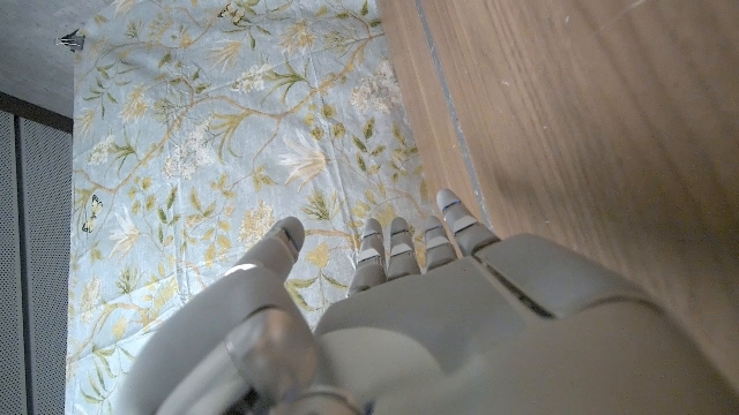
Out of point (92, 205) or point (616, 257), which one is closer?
point (616, 257)

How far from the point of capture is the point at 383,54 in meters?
0.58

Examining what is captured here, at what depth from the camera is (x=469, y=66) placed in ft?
0.68

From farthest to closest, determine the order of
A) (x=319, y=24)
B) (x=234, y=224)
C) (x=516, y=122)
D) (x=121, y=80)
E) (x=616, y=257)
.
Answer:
(x=121, y=80), (x=319, y=24), (x=234, y=224), (x=516, y=122), (x=616, y=257)

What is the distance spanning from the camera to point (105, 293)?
54.9 cm

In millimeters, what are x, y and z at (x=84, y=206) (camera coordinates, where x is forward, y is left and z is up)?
(631, 686, 16)

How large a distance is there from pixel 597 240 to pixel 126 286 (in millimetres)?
740

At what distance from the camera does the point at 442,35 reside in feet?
0.80

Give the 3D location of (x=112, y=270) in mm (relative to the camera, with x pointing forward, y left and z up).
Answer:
(554, 542, -112)

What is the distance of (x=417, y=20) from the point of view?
1.014ft

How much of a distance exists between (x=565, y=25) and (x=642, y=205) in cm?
7.5

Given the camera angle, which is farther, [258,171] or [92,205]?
[92,205]

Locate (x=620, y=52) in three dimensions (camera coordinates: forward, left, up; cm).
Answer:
(9.1, -9.1, 5.3)

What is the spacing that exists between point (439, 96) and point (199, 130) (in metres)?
0.54

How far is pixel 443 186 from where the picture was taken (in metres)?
0.39

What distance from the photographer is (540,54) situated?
12.8cm

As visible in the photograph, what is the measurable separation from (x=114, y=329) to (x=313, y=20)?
29.91 inches

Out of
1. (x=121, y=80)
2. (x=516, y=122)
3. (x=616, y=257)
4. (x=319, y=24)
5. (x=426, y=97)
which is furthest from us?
(x=121, y=80)

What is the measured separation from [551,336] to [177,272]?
0.61 m

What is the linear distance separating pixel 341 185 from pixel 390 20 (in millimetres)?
291

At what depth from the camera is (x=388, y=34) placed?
52.5cm

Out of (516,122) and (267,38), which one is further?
(267,38)

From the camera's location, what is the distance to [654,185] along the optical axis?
0.298 feet
